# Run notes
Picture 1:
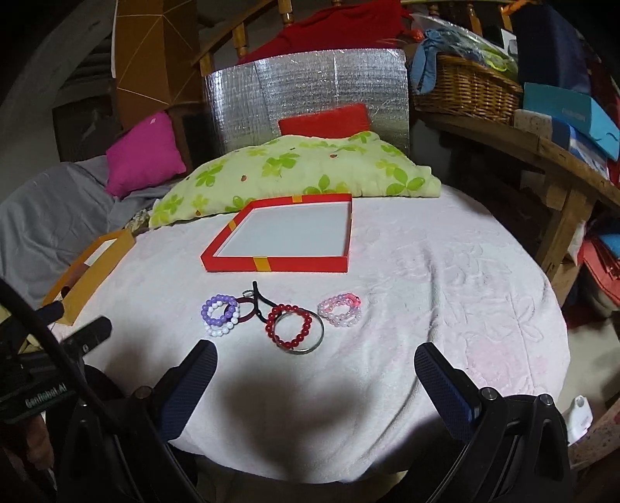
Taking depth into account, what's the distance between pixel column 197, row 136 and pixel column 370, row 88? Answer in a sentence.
It's about 88.8 cm.

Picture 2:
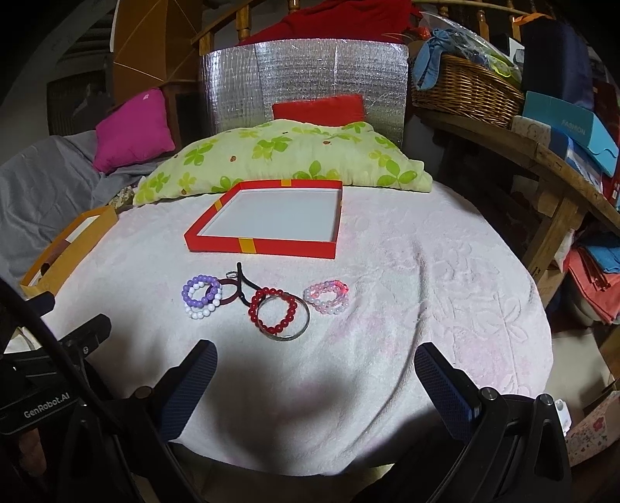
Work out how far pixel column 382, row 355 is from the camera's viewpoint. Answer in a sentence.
The depth is 24.7 cm.

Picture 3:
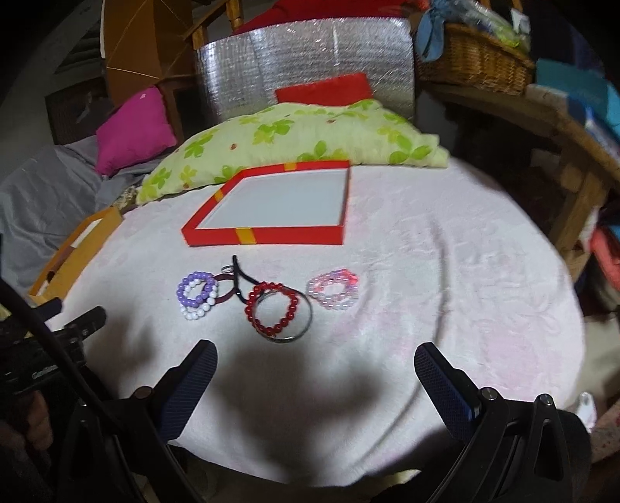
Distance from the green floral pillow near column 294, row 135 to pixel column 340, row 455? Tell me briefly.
~61.1 cm

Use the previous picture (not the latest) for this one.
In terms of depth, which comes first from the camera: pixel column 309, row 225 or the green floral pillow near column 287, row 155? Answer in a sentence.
It looks like pixel column 309, row 225 is nearer.

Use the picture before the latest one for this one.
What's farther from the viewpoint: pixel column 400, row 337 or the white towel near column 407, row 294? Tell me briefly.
The white towel near column 407, row 294, I'd say.

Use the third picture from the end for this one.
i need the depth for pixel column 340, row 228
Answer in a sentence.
The camera is 47.2 cm from pixel column 340, row 228.

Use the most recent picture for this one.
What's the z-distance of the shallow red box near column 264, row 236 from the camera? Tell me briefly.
About 32.7 cm.

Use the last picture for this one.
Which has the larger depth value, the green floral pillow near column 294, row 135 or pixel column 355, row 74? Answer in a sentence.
Pixel column 355, row 74 is the more distant one.

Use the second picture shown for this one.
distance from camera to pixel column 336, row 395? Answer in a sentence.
That's 21.8 cm.

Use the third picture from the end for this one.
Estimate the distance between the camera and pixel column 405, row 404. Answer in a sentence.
It's roughly 21.0 cm from the lens.

